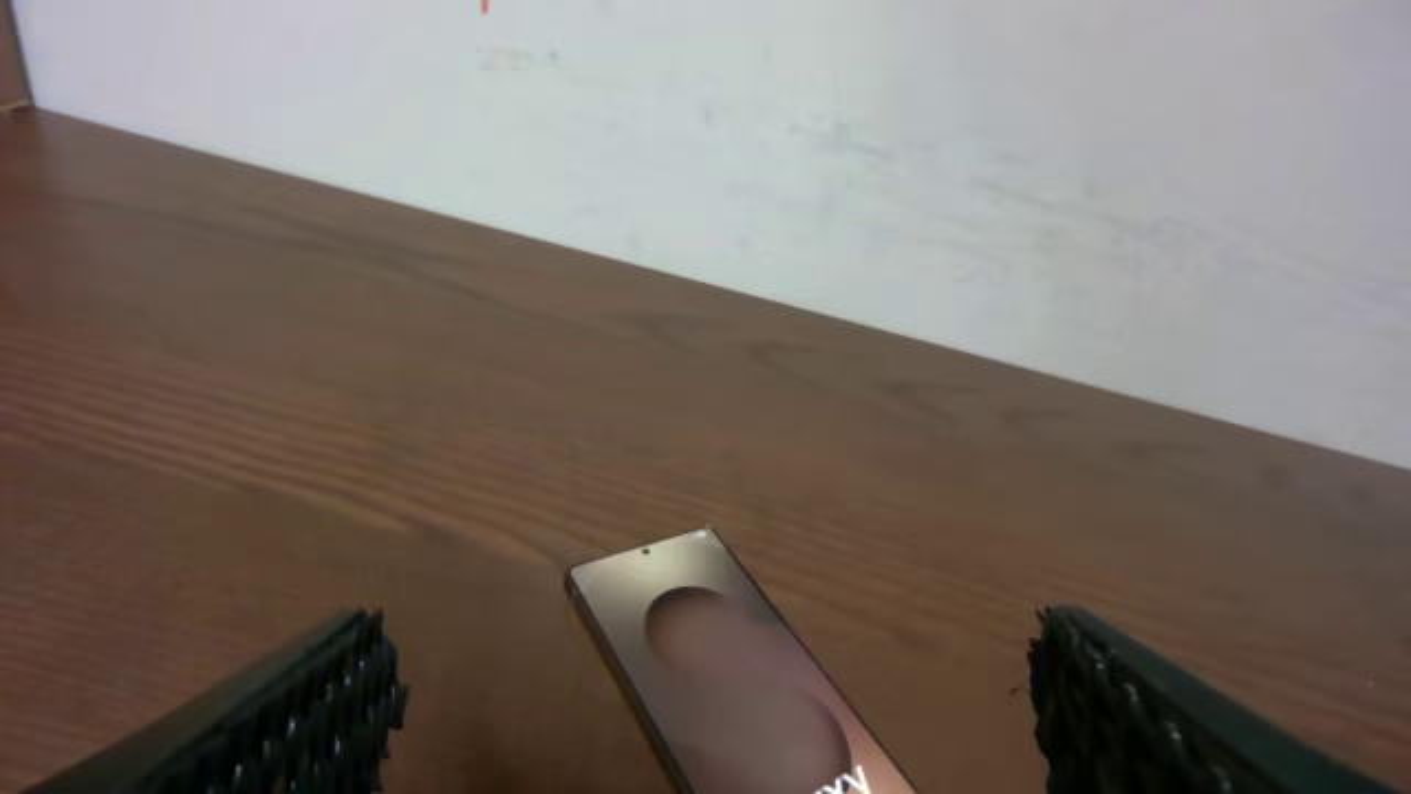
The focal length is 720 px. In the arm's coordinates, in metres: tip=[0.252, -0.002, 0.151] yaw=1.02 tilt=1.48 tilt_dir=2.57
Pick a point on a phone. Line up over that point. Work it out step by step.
Phone: at (752, 724)
Going straight down, the gripper lands: below the image
Error right in the image ~ 0.058 m
Error up in the image ~ 0.099 m
Image right, in the arm's axes = (cos(yaw), sin(yaw)) = (cos(1.02), sin(1.02)) = (0.523, 0.852)
Image up, in the arm's axes = (-sin(yaw), cos(yaw)) = (-0.852, 0.523)
Move = error right * image right + error up * image up = 0.058 * (0.523, 0.852) + 0.099 * (-0.852, 0.523) = (-0.054, 0.101) m
New position = tip + move = (0.252, -0.002) + (-0.054, 0.101) = (0.198, 0.099) m
Distance to move = sqrt((-0.054)**2 + 0.101**2) = 0.115 m
Lined up to begin with (within 0.02 m)? 0.115 >= 0.02, so no
